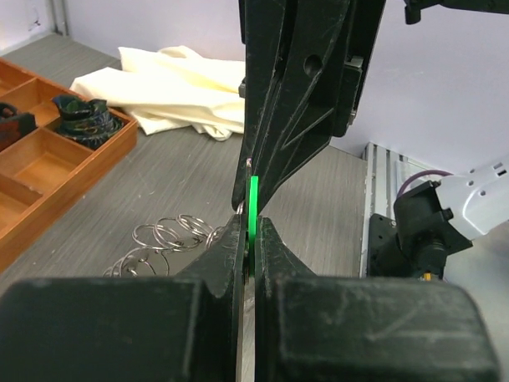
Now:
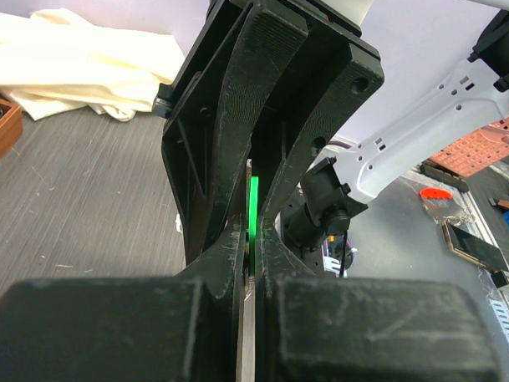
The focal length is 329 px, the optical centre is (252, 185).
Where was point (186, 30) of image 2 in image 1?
hidden
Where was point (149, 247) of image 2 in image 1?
hidden
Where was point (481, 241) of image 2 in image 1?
out of view
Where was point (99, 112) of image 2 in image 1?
[199, 131]
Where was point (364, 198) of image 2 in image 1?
[470, 231]
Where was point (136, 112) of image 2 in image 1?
[232, 133]
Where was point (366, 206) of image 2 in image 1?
[471, 244]
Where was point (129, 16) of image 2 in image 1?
[235, 49]
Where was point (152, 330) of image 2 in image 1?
on the gripper
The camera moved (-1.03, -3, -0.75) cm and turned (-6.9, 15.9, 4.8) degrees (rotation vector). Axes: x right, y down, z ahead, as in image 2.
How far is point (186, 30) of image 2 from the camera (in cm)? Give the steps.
Same point in image 1: hidden, so can't triangulate
Estimated depth ≈ 60.8 cm
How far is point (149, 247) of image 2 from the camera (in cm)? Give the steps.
Same point in image 1: hidden, so can't triangulate
Estimated depth ≈ 42.6 cm
